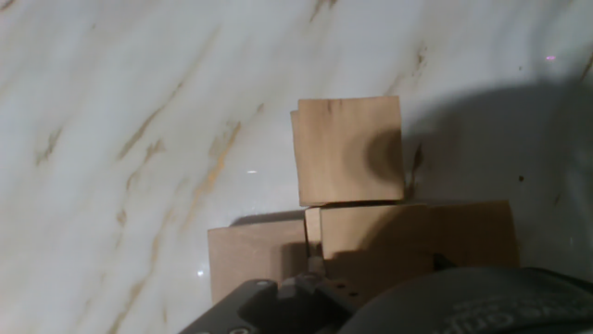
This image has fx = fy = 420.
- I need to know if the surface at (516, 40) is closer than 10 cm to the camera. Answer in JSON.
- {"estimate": false}
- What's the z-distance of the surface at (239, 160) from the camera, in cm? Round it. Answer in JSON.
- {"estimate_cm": 31}
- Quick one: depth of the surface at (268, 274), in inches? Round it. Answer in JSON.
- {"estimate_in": 9}
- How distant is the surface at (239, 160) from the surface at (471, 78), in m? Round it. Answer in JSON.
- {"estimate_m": 0.18}
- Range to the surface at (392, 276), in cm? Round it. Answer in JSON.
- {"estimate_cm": 19}
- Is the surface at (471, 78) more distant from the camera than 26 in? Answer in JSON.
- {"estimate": false}
